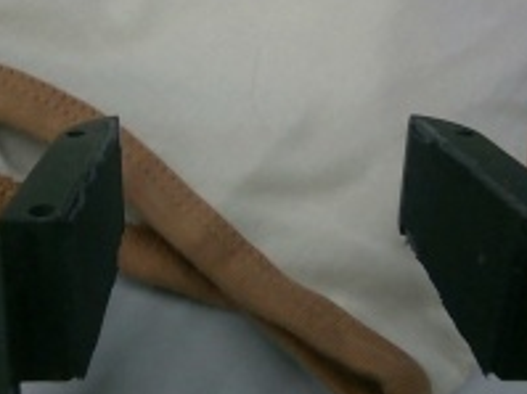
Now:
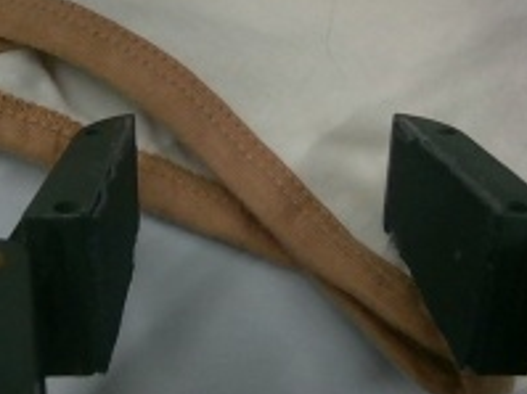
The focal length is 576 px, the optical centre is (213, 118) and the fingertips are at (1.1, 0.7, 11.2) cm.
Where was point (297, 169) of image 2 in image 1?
[229, 217]
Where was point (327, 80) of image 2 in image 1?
[253, 133]
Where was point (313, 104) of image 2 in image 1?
[242, 156]
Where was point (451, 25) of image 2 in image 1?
[361, 76]
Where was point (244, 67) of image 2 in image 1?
[178, 124]
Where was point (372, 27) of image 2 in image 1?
[291, 82]
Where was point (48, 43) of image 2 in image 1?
out of view
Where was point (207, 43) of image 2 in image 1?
[142, 103]
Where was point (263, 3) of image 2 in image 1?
[192, 63]
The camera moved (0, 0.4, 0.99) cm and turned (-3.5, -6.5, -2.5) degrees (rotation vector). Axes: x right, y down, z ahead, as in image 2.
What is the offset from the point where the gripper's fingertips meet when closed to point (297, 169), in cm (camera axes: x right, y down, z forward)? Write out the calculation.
Match in image 1: (229, 217)
Lens distortion: small
Corrected for the turn = (229, 217) rotated by (3.5, 6.5, 2.5) degrees = (291, 184)
Shift in y = 184 - 169 = 15 px
Pixels from centre = 184 - 118 = 66 px
Depth = (focal length * move down - pixels from centre * move ahead) / shift = (576 * 0.4 - 66 * 0.99) / 15 = (230.4 - 65.34) / 15 = 165.06 / 15 = 11.0 cm
Right of the camera = (x - centre x) * depth / focal length = (297 - 213) * 11.0 / 576 = 1.6 cm
Down from the camera = (y - centre y) * depth / focal length = (169 - 118) * 11.0 / 576 = 1.0 cm
Offset = (right, down, depth) - fingertips = (1.6, 1.0, 11.0) - (1.1, 0.7, 11.2) = (0.5, 0.3, -0.2) cm
Would the fingertips close on that exact spot? yes
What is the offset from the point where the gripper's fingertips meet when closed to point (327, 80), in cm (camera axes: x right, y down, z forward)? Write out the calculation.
Match in image 1: (253, 133)
Lens distortion: small
Corrected for the turn = (253, 133) rotated by (3.5, 6.5, 2.5) degrees = (320, 101)
Shift in y = 101 - 80 = 21 px
Pixels from centre = 101 - 118 = -17 px
Depth = (focal length * move down - pixels from centre * move ahead) / shift = (576 * 0.4 - (-17) * 0.99) / 21 = (230.4 - (-16.83)) / 21 = 247.23 / 21 = 11.8 cm
Right of the camera = (x - centre x) * depth / focal length = (327 - 213) * 11.8 / 576 = 2.3 cm
Down from the camera = (y - centre y) * depth / focal length = (80 - 118) * 11.8 / 576 = -0.8 cm
Offset = (right, down, depth) - fingertips = (2.3, -0.8, 11.8) - (1.1, 0.7, 11.2) = (1.2, -1.5, 0.6) cm
Would the fingertips close on that exact spot? maybe
